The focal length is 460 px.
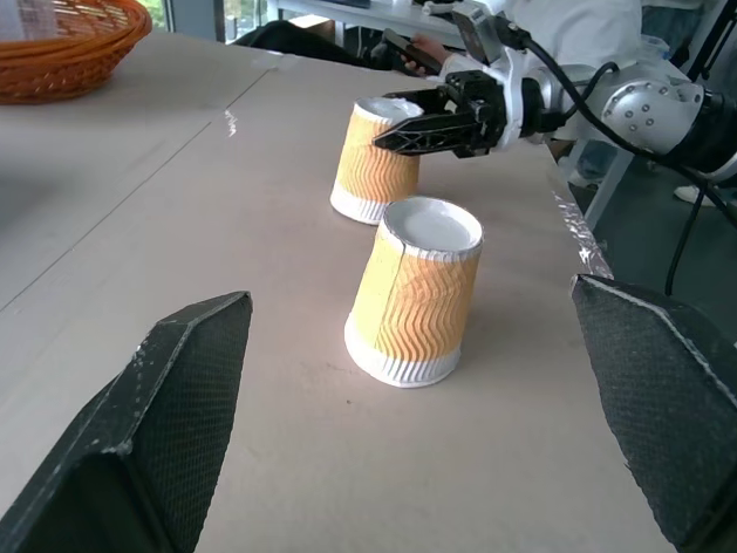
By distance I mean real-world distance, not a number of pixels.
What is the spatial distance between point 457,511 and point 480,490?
0.02 metres

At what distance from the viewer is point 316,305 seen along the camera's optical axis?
297 mm

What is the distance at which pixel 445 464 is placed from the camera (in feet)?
0.72

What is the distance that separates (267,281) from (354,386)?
10.0 centimetres

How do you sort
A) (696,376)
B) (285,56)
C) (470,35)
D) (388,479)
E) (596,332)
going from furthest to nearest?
(285,56) → (470,35) → (388,479) → (596,332) → (696,376)

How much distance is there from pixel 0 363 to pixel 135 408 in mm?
231

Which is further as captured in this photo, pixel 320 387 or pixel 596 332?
pixel 320 387

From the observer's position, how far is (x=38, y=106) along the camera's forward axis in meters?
0.47

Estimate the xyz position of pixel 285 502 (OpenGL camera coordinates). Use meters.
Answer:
(-0.036, -0.097, -0.196)

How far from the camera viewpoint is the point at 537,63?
0.35 metres

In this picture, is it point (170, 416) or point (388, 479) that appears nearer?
point (170, 416)

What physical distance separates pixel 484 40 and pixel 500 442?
0.891 feet

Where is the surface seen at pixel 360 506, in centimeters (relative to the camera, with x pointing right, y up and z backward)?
(-0.4, -10.1, -20.0)

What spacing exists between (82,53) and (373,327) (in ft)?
1.46

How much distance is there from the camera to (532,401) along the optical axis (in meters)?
0.26

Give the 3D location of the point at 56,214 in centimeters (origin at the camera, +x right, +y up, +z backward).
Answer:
(-22.8, 4.5, -33.4)

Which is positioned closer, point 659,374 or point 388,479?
point 659,374

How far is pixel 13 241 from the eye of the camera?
0.997 feet

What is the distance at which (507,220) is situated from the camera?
0.41 m

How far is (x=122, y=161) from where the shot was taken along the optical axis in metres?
0.41

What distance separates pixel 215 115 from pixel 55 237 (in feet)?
0.86

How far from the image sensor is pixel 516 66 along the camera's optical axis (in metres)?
0.33

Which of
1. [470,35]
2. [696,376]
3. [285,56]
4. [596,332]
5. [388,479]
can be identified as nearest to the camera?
[696,376]
